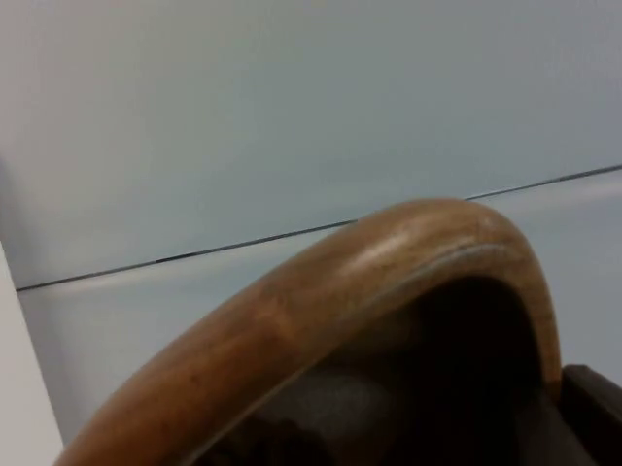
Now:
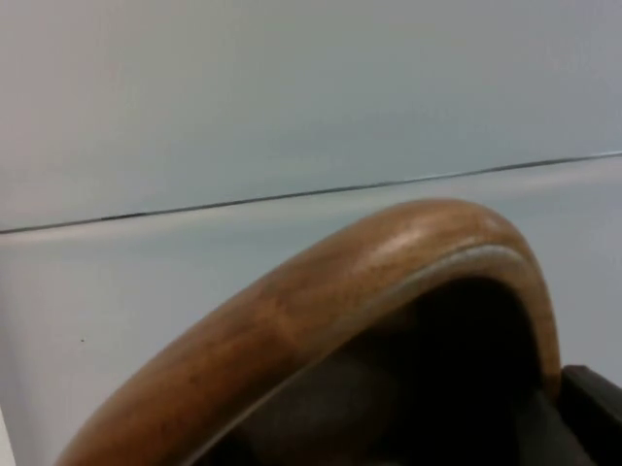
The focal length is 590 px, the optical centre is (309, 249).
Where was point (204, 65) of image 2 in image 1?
[241, 102]
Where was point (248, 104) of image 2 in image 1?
[287, 136]
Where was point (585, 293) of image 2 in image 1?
out of view
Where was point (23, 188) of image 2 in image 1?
[78, 239]
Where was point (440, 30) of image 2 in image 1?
[480, 40]
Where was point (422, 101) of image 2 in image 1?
[467, 115]
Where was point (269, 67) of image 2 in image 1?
[306, 97]
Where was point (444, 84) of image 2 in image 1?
[489, 96]
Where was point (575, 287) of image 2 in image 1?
out of view
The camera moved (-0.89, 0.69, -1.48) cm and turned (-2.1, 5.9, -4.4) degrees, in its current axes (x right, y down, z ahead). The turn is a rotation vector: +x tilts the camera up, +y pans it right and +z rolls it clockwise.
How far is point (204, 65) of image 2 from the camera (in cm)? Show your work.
Same point in image 1: (241, 102)
Lens distortion: small
With the camera's turn undone = (241, 102) rotated by (2.1, -5.9, 4.4) degrees = (190, 69)
Shift in x = 190 - 204 = -14 px
Pixels from centre = 190 - 309 = -119 px
Depth = (focal length * move right - pixels from centre * move ahead) / shift = (590 * (-0.89) - (-119) * (-1.48)) / (-14) = (-525.1 - 176.12) / (-14) = -701.22 / (-14) = 50.1 cm
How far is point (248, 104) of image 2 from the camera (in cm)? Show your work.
Same point in image 1: (287, 136)
Lens distortion: small
With the camera's turn undone = (287, 136) rotated by (2.1, -5.9, 4.4) degrees = (235, 109)
Shift in x = 235 - 248 = -13 px
Pixels from centre = 235 - 309 = -74 px
Depth = (focal length * move right - pixels from centre * move ahead) / shift = (590 * (-0.89) - (-74) * (-1.48)) / (-13) = (-525.1 - 109.52) / (-13) = -634.62 / (-13) = 48.8 cm
